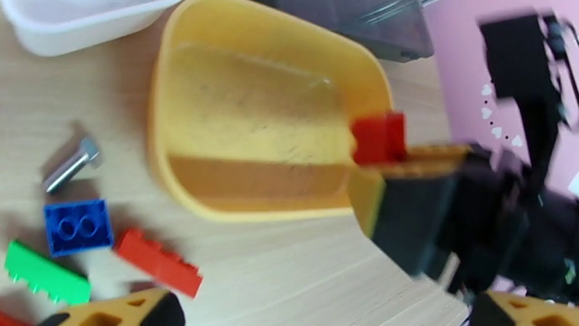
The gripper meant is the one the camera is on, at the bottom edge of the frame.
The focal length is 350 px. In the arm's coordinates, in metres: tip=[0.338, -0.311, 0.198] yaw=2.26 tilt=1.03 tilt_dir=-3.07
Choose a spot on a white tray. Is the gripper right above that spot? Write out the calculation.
White tray: pixel (101, 26)
Going straight down, the gripper lands at: (160, 269)
Offset right in the image ≈ -0.074 m
Offset up in the image ≈ 0.145 m
Image right, in the arm's axes = (cos(yaw), sin(yaw)) = (cos(2.26), sin(2.26)) = (-0.636, 0.772)
Image up, in the arm's axes = (-sin(yaw), cos(yaw)) = (-0.772, -0.636)
Move = offset right * image right + offset up * image up = -0.074 * (-0.636, 0.772) + 0.145 * (-0.772, -0.636) = (-0.065, -0.149) m
New position = tip + move = (0.338, -0.311) + (-0.065, -0.149) = (0.273, -0.460) m
Length of the move = sqrt((-0.065)^2 + (-0.149)^2) = 0.163 m
Lined up (within 0.02 m)? 0.163 >= 0.02, so no
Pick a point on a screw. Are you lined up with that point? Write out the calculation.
Screw: pixel (70, 163)
Going straight down, the gripper lands at: (160, 269)
Offset right in the image ≈ -0.071 m
Offset up in the image ≈ 0.061 m
Image right, in the arm's axes = (cos(yaw), sin(yaw)) = (cos(2.26), sin(2.26)) = (-0.636, 0.772)
Image up, in the arm's axes = (-sin(yaw), cos(yaw)) = (-0.772, -0.636)
Move = offset right * image right + offset up * image up = -0.071 * (-0.636, 0.772) + 0.061 * (-0.772, -0.636) = (-0.002, -0.094) m
New position = tip + move = (0.338, -0.311) + (-0.002, -0.094) = (0.336, -0.405) m
Length of the move = sqrt((-0.002)^2 + (-0.094)^2) = 0.094 m
Lined up (within 0.02 m)? 0.094 >= 0.02, so no
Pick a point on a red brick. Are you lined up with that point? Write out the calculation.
Red brick: pixel (378, 138)
Going straight down, the gripper lands at: (160, 269)
Offset right in the image ≈ 0.086 m
Offset up in the image ≈ 0.084 m
Image right, in the arm's axes = (cos(yaw), sin(yaw)) = (cos(2.26), sin(2.26)) = (-0.636, 0.772)
Image up, in the arm's axes = (-sin(yaw), cos(yaw)) = (-0.772, -0.636)
Move = offset right * image right + offset up * image up = 0.086 * (-0.636, 0.772) + 0.084 * (-0.772, -0.636) = (-0.120, 0.013) m
New position = tip + move = (0.338, -0.311) + (-0.120, 0.013) = (0.218, -0.298) m
Length of the move = sqrt((-0.120)^2 + 0.013^2) = 0.121 m
Lined up (within 0.02 m)? 0.121 >= 0.02, so no
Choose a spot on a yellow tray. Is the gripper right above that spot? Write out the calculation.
Yellow tray: pixel (240, 188)
Going straight down, the gripper lands at: (160, 269)
Offset right in the image ≈ 0.076 m
Offset up in the image ≈ 0.070 m
Image right, in the arm's axes = (cos(yaw), sin(yaw)) = (cos(2.26), sin(2.26)) = (-0.636, 0.772)
Image up, in the arm's axes = (-sin(yaw), cos(yaw)) = (-0.772, -0.636)
Move = offset right * image right + offset up * image up = 0.076 * (-0.636, 0.772) + 0.070 * (-0.772, -0.636) = (-0.102, 0.014) m
New position = tip + move = (0.338, -0.311) + (-0.102, 0.014) = (0.236, -0.297) m
Length of the move = sqrt((-0.102)^2 + 0.014^2) = 0.103 m
Lined up (within 0.02 m)? 0.103 >= 0.02, so no
